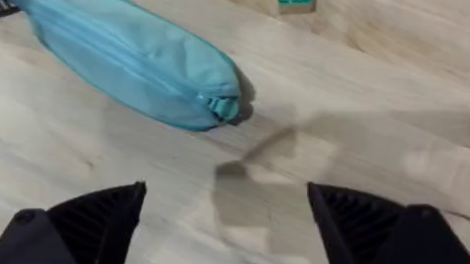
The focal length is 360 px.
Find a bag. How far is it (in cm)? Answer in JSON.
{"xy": [131, 57], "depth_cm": 28.6}
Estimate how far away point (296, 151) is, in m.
0.358
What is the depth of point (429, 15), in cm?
32.6
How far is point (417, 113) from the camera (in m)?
0.335
